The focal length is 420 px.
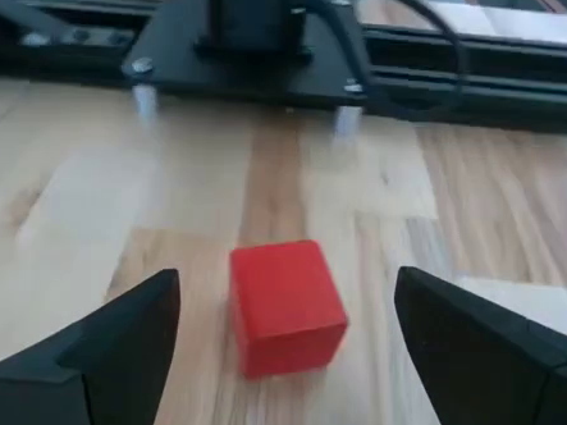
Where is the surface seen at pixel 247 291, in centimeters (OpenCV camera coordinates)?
(-1.0, 2.2, 11.5)

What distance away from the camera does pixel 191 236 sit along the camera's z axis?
6.34 inches

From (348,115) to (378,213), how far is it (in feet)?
0.198

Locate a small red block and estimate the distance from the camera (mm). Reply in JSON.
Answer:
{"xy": [286, 307], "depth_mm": 114}

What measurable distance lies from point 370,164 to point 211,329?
0.365ft

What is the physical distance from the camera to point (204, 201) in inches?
6.88

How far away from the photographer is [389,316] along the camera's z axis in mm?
146

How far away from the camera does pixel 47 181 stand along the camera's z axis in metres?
0.174

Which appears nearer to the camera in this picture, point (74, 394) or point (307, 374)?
point (74, 394)

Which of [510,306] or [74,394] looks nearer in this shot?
[74,394]

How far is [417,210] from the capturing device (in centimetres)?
18.3

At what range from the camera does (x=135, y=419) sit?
0.240 ft

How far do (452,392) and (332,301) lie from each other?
4.0cm

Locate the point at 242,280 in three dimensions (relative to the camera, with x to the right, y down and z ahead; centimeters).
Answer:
(-1.2, 2.0, 11.7)

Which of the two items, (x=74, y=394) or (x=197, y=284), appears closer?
(x=74, y=394)

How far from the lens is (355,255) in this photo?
163 mm

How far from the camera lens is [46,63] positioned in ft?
0.754
